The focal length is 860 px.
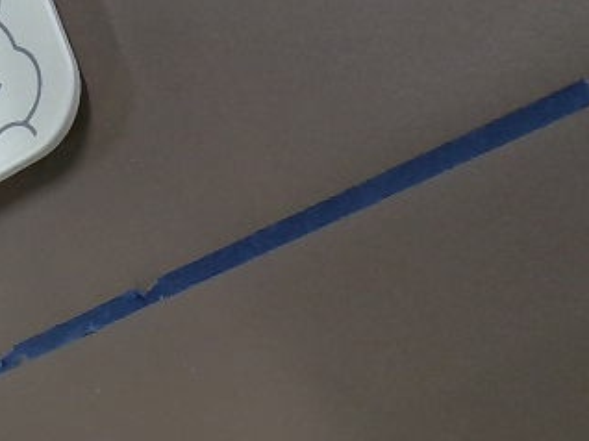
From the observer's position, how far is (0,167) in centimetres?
38.5

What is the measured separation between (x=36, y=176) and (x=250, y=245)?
0.110 meters

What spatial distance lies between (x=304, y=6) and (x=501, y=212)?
0.116 meters

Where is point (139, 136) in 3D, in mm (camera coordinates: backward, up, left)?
(-379, 37, 68)

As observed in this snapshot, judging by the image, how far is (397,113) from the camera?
349mm

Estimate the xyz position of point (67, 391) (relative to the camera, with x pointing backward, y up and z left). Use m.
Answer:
(-0.376, -0.077, 0.103)

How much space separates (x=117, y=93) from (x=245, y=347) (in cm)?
12.8

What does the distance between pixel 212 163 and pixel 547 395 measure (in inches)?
6.41

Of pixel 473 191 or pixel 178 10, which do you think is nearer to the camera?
pixel 473 191

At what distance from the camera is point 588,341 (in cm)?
32.2

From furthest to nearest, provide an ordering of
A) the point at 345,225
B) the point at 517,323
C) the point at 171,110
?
the point at 171,110
the point at 345,225
the point at 517,323

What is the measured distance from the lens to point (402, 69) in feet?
1.150

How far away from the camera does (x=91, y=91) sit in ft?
1.272

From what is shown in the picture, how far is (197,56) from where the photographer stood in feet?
1.232

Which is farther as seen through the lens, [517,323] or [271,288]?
[271,288]

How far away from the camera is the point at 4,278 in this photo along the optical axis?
39.1 cm

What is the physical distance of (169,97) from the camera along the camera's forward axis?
377mm

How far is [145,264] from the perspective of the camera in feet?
1.220

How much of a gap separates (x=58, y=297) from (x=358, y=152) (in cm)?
14.9

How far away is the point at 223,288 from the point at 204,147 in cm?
6.1

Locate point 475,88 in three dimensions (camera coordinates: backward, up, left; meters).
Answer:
(-0.342, 0.050, -0.068)

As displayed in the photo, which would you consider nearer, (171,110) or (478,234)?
(478,234)

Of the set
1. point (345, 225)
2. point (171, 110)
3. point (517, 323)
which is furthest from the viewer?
point (171, 110)
